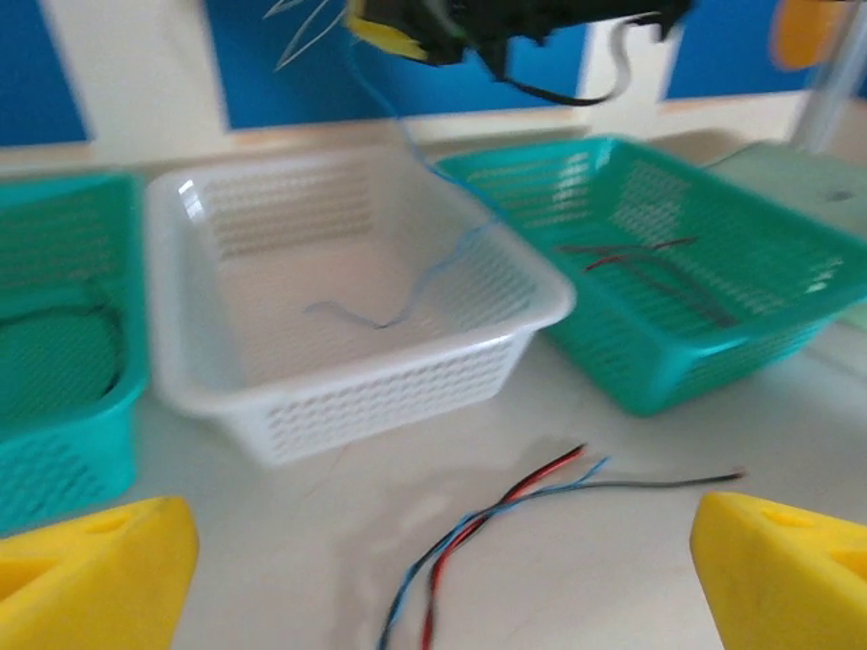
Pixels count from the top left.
Of the two upright gridlines in a rule-of-thirds overlay, which one, right or left, is more distant from the white basket located at (254, 243)?
Answer: right
Which half of the photo could you skip when looking for the teal basket located at (73, 341), right or left?
Answer: right
